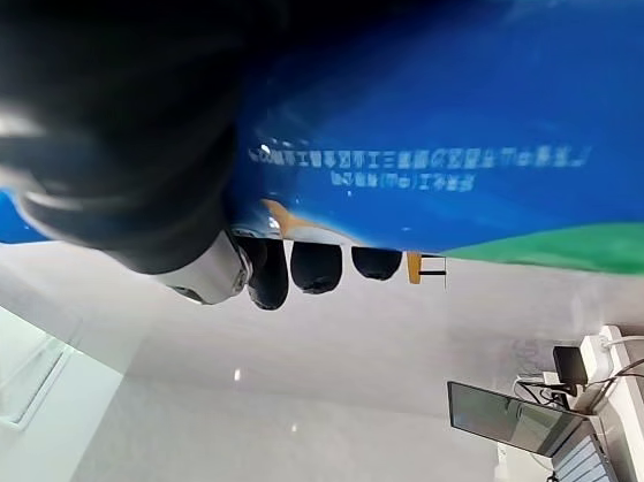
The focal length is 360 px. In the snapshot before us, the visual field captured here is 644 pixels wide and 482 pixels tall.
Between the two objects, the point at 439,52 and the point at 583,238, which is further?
the point at 583,238

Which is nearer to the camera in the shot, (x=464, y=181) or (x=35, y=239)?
(x=464, y=181)

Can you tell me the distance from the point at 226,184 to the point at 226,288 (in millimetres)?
42

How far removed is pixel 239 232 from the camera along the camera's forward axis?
10.7cm

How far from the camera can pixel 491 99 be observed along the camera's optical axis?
0.234 feet

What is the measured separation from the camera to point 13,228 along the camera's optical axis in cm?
12.3

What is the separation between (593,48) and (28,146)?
0.085 meters

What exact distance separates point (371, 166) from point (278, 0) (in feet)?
0.126

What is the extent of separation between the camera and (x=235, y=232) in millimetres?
107

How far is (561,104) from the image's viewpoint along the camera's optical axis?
6.7 centimetres

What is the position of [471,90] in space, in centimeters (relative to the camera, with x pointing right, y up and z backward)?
(2.7, 2.7, -7.0)

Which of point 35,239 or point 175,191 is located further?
point 35,239

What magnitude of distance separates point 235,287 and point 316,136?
6.0 centimetres

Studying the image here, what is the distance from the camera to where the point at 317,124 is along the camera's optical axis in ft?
0.252

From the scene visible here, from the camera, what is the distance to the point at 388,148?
0.278 feet

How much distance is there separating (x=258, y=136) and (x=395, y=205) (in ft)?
0.123

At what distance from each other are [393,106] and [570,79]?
0.028 meters

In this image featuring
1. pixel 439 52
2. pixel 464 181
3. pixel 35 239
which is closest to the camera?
pixel 439 52

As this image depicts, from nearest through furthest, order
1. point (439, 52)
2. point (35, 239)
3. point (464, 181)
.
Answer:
point (439, 52) → point (464, 181) → point (35, 239)

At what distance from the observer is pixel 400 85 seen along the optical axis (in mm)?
72

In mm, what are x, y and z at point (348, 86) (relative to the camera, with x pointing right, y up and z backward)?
(5, 29, -71)

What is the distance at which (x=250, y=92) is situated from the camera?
0.075m

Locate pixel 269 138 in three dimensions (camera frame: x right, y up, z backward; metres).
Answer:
(-0.012, 0.023, -0.084)
